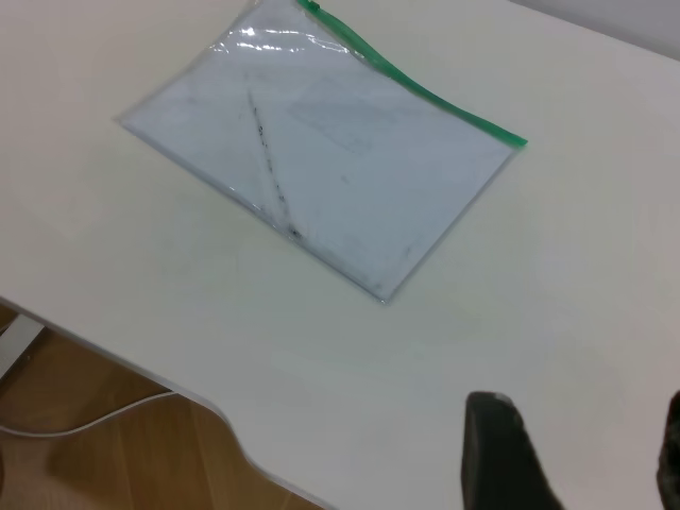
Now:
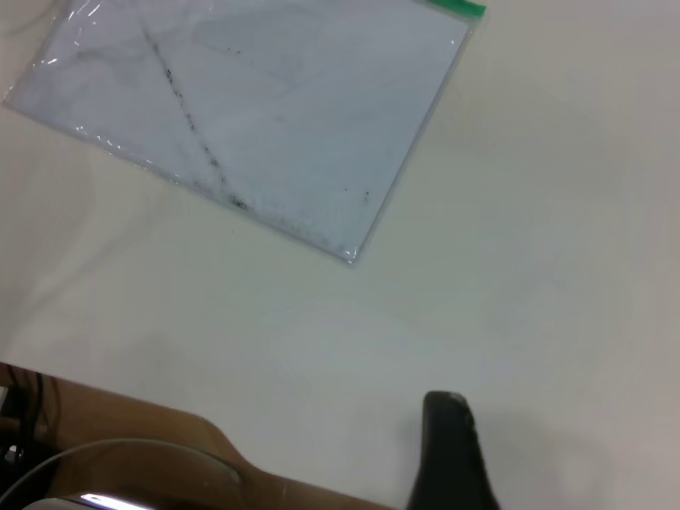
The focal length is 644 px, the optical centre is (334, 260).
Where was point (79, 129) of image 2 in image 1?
[173, 150]
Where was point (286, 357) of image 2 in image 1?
[307, 366]
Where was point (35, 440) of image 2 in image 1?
out of view
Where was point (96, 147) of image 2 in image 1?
[183, 165]
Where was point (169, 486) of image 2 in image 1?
out of view
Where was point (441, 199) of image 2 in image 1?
[472, 268]
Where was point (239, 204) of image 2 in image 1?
[295, 233]
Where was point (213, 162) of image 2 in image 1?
[280, 197]
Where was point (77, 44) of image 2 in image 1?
[191, 91]
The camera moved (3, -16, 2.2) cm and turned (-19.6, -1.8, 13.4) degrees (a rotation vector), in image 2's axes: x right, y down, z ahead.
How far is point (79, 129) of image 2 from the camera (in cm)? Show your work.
Same point in image 1: (173, 150)
Lens distortion: small
With the camera's turn undone = (173, 150) rotated by (19.6, 1.8, -13.4) degrees = (126, -51)
Parallax in y = -51 - 129 = -180 px
Pixels from centre = -51 - 260 = -311 px
Depth = (focal length * move down - pixels from centre * move ahead) / parallax = (644 * (-16) - (-311) * 2.2) / (-180) = (-10304 - (-684.2)) / (-180) = -9619.8 / (-180) = 53.4 cm
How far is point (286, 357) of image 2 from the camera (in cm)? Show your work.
Same point in image 1: (307, 366)
Lens distortion: small
With the camera's turn undone = (307, 366) rotated by (19.6, 1.8, -13.4) degrees = (327, 147)
Parallax in y = 147 - 357 = -210 px
Pixels from centre = 147 - 260 = -113 px
Depth = (focal length * move down - pixels from centre * move ahead) / parallax = (644 * (-16) - (-113) * 2.2) / (-210) = (-10304 - (-248.6)) / (-210) = -10055.4 / (-210) = 47.9 cm
